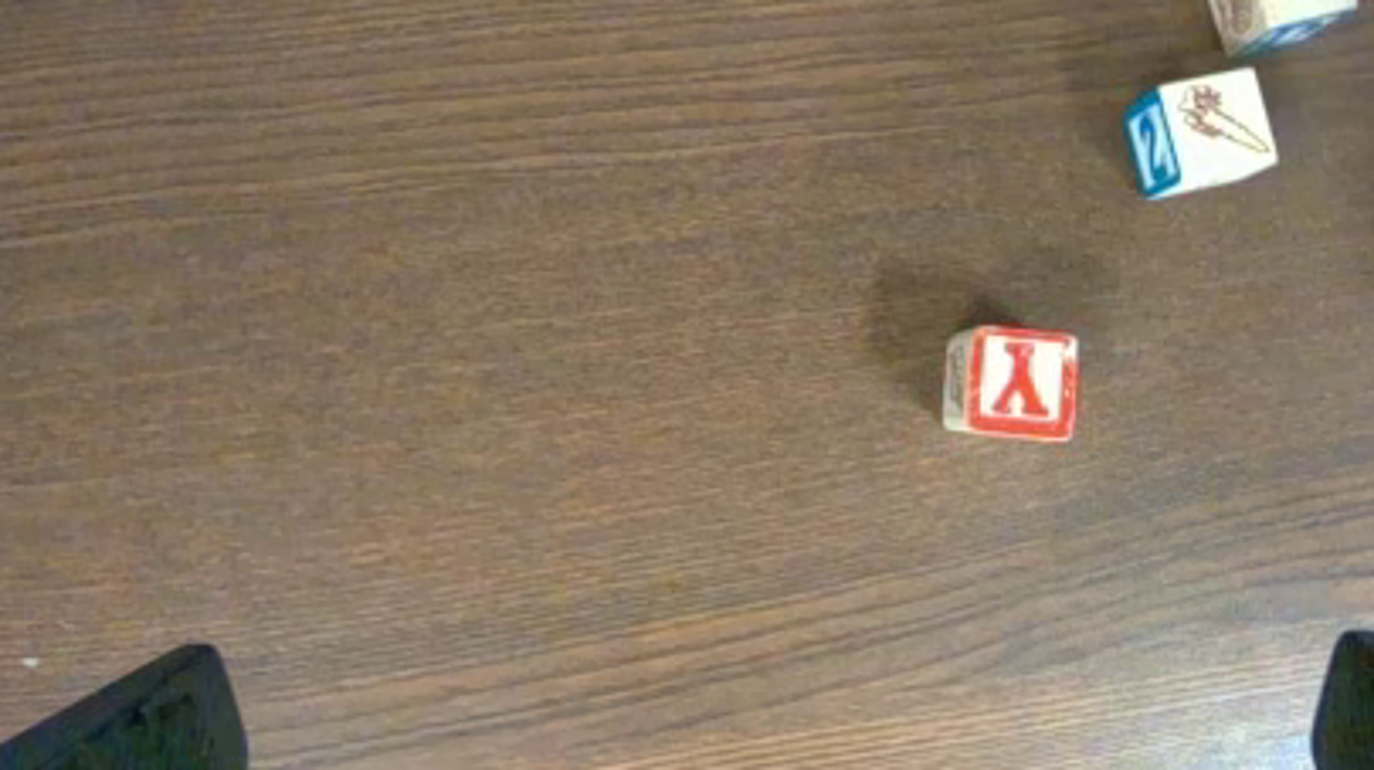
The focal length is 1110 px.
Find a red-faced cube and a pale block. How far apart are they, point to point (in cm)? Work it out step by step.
Red-faced cube: pixel (1012, 364), depth ≈ 31.3 cm
Pale block: pixel (1195, 123), depth ≈ 32.4 cm
Gap across the image ≈ 9.0 cm
Depth gap = 32.4 - 31.3 = 1.1 cm
Distance = sqrt(gap across the image^2 + depth gap^2) = sqrt(9.0^2 + 1.1^2) = 9.1 cm
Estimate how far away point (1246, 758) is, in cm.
33.8
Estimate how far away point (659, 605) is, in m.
0.329
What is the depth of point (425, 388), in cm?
33.0
